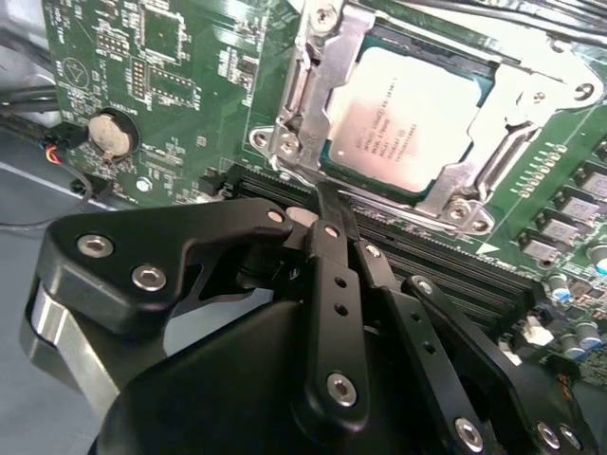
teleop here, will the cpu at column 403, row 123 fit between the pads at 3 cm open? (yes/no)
No.

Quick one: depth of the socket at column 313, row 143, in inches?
That's 5.5 in.

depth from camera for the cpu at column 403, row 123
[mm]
It's about 127 mm away.

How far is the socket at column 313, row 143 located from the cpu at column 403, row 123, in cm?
They're about 3.3 cm apart.

